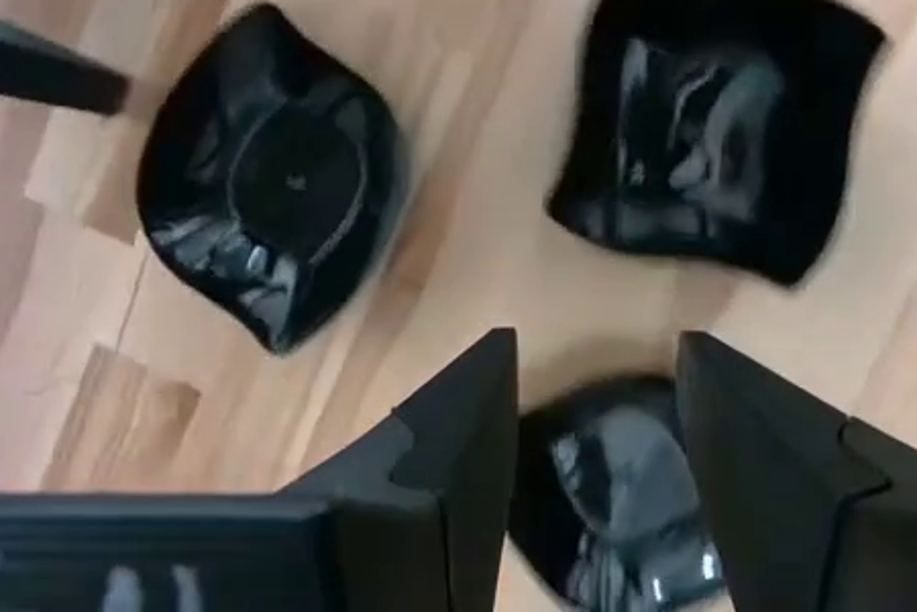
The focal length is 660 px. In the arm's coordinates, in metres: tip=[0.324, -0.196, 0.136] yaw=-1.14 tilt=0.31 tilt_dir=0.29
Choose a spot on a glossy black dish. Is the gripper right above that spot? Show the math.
Glossy black dish: at (272, 151)
Where the gripper would land: (558, 285)
Gap right in the image ≈ -0.096 m
Gap up in the image ≈ 0.046 m
Image right, in the arm's axes = (cos(yaw), sin(yaw)) = (cos(-1.14), sin(-1.14)) = (0.418, -0.909)
Image up, in the arm's axes = (-sin(yaw), cos(yaw)) = (0.909, 0.418)
Move = gap right × image right + gap up × image up = -0.096 × (0.418, -0.909) + 0.046 × (0.909, 0.418) = (0.002, 0.106) m
Target = tip + move = (0.324, -0.196) + (0.002, 0.106) = (0.326, -0.090) m
Length of the move = √(0.002² + 0.106²) = 0.106 m
Lined up (within 0.02 m)? 0.106 ≥ 0.02, so no
